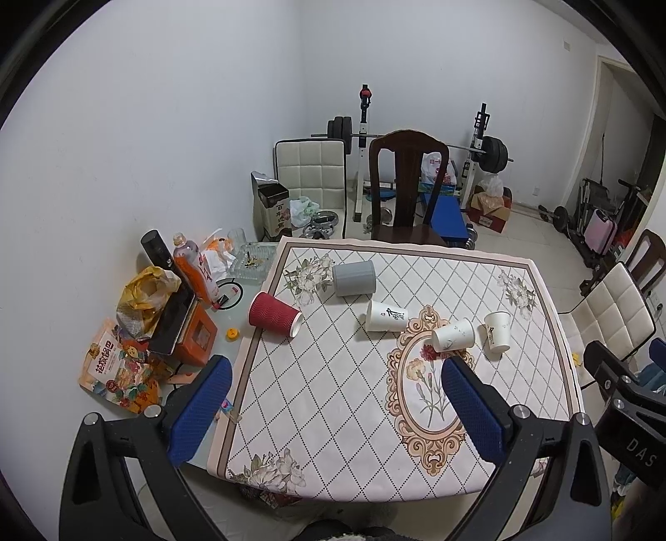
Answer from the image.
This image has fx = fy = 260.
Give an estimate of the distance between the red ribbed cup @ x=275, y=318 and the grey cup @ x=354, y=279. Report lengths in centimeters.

21.2cm

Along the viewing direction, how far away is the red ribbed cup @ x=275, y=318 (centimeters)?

55.9cm

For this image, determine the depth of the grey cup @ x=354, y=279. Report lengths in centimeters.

62.5cm

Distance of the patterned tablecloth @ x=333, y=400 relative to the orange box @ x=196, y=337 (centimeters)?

33.5cm

